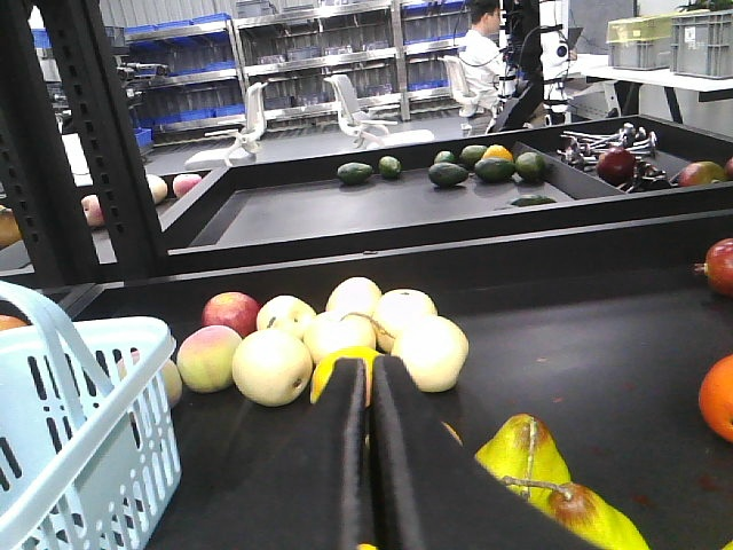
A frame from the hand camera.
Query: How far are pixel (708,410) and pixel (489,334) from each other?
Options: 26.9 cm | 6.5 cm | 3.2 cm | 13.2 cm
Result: 26.9 cm
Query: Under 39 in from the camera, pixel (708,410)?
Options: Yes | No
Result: Yes
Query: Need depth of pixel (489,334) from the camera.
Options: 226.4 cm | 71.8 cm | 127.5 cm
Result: 71.8 cm
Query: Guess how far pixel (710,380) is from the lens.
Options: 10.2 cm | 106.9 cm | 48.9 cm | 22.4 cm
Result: 48.9 cm
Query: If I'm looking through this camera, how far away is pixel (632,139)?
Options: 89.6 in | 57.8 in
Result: 57.8 in
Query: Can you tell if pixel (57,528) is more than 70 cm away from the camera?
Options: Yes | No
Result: No
